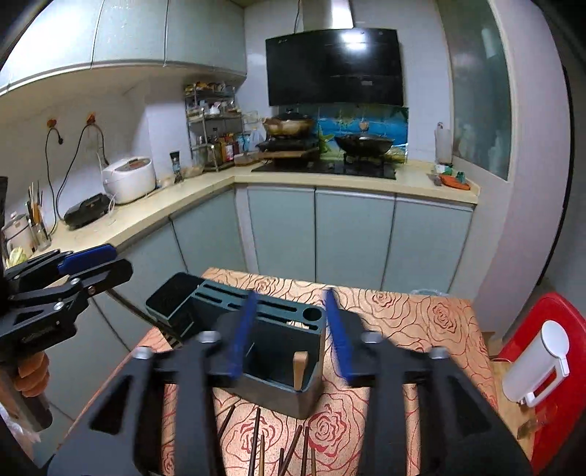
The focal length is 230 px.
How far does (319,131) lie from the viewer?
1.382 m

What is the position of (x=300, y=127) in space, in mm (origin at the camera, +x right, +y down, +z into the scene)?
(52, -605, 1105)

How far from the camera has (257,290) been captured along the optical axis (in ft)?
1.616

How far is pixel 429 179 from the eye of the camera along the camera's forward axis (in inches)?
37.43

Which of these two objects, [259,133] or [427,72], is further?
[259,133]

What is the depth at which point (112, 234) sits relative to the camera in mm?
569

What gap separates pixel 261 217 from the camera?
3.919 feet

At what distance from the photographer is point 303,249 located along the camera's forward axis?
46.93 inches

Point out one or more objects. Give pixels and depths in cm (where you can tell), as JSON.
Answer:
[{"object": "dark teal utensil holder", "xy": [227, 297], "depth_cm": 24.0}, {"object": "rose-patterned tablecloth", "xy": [421, 322], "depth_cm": 36.5}, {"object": "light wooden handle", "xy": [300, 368]}, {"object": "white dispenser", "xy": [538, 362]}, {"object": "red stool", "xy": [550, 315]}, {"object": "rice cooker", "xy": [128, 179], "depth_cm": 82.6}]

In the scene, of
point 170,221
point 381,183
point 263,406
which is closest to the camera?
point 263,406

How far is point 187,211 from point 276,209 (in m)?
0.447

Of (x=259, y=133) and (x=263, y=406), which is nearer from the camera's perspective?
(x=263, y=406)

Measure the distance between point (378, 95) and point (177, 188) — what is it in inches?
48.30

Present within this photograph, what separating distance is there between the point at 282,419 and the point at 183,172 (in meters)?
1.288

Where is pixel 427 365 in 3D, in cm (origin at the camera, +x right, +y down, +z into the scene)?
(5.2, 4.8, 6.5)

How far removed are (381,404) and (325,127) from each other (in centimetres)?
154.3

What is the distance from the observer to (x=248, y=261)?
1.396 metres

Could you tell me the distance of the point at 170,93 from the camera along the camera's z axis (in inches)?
38.68
